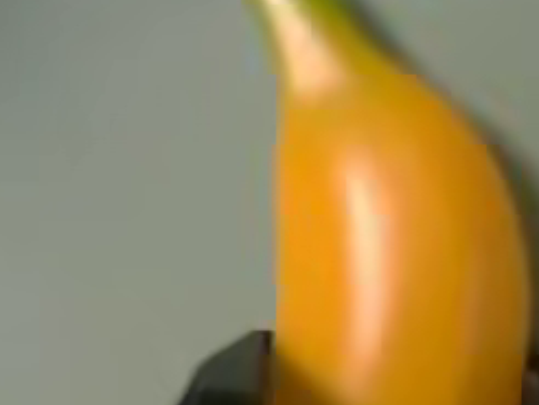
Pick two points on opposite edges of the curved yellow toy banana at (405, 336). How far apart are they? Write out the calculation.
Actual size ≈ 3.4 cm
Opposite edges: (275, 335), (526, 337)
Apparent size = √((526 − 275)² + (337 − 335)²) = 251 px
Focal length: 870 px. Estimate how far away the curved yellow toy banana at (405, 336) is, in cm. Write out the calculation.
Depth = focal length × actual size ÷ apparent size = 870 × 3.4 ÷ 251 = 11.8 cm
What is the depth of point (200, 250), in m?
0.157
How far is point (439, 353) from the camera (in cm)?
11.1
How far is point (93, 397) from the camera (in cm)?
17.3
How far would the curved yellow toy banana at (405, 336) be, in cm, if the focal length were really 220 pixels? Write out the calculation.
Depth = focal length × actual size ÷ apparent size = 220 × 3.4 ÷ 251 = 3.0 cm
